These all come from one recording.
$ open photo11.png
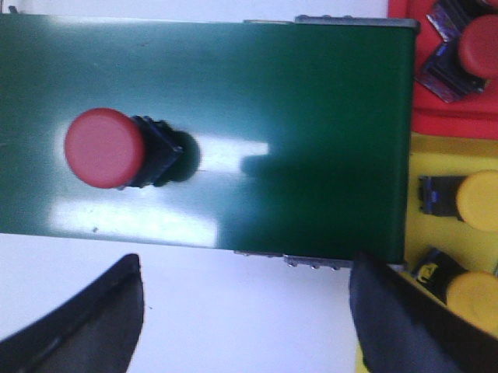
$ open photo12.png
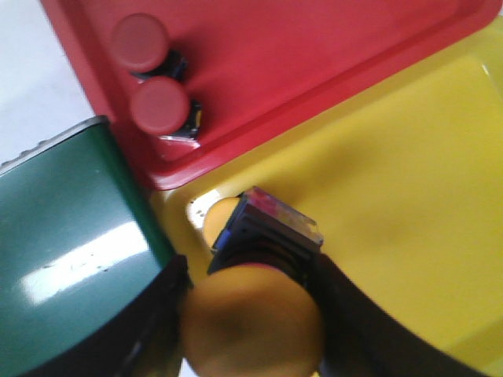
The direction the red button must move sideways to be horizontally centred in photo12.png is right.
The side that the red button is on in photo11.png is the left.
